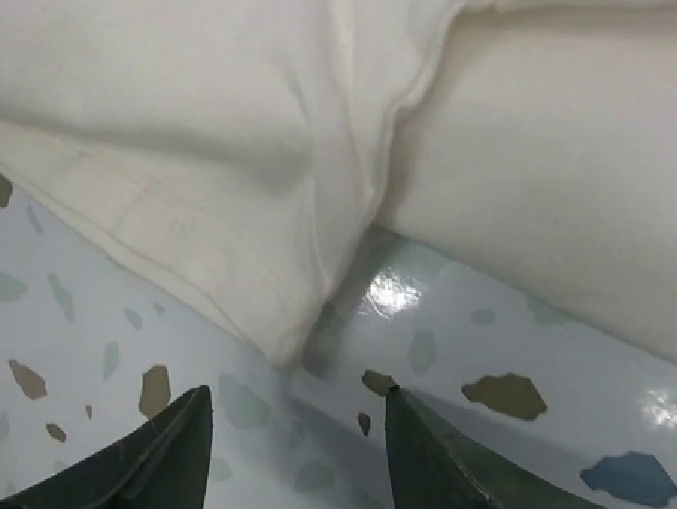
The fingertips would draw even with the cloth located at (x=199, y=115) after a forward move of 4.6 cm.
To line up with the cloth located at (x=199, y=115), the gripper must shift left.
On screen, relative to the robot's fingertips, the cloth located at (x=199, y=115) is higher.
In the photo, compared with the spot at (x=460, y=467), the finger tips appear higher.
